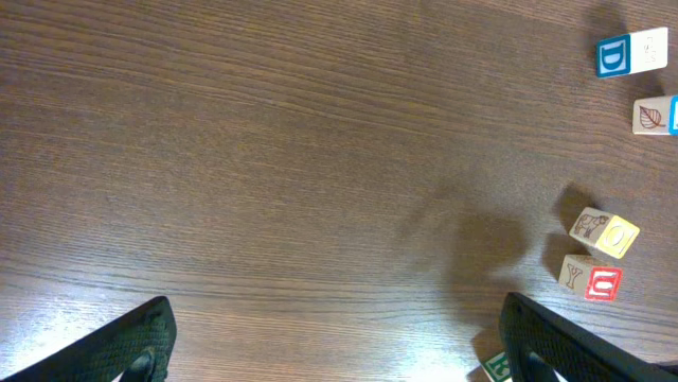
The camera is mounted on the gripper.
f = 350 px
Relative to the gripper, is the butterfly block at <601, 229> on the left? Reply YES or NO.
NO.
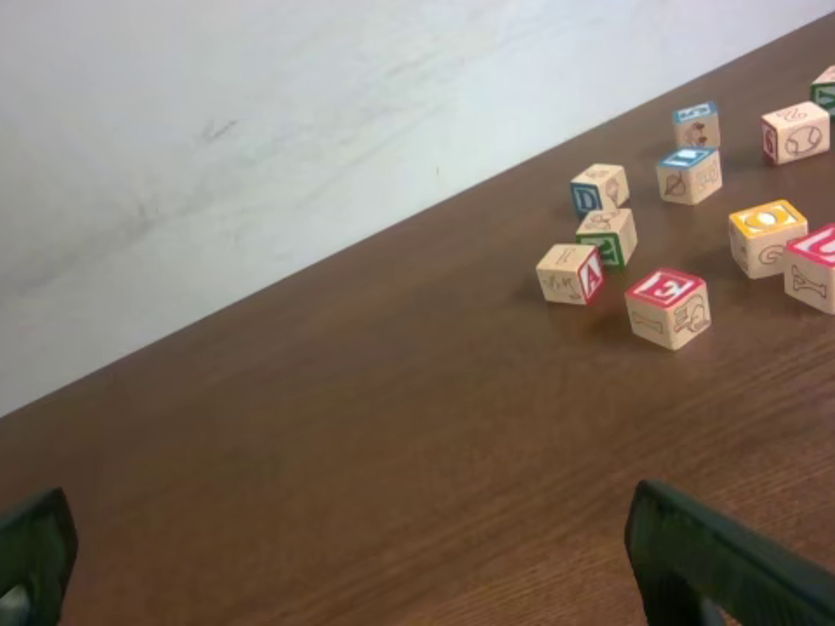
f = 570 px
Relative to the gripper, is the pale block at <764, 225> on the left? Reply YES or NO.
NO.
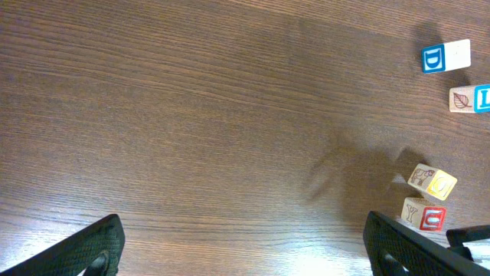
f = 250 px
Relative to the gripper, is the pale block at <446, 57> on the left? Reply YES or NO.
NO.
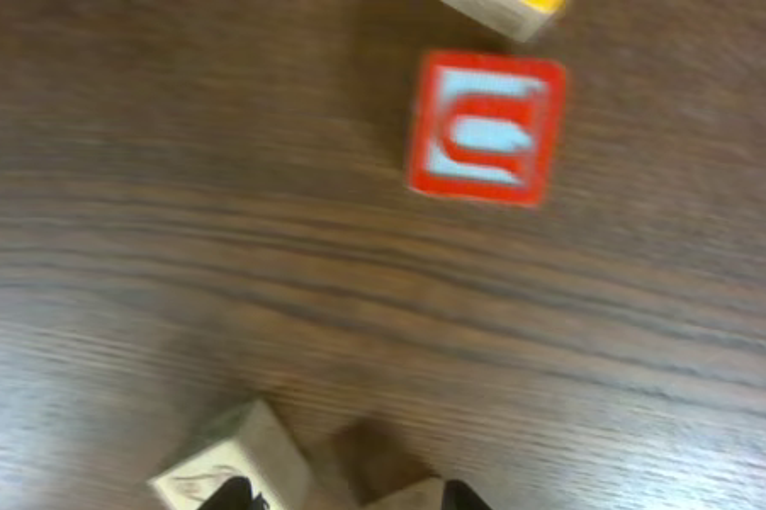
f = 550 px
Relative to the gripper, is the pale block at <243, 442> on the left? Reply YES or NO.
YES.
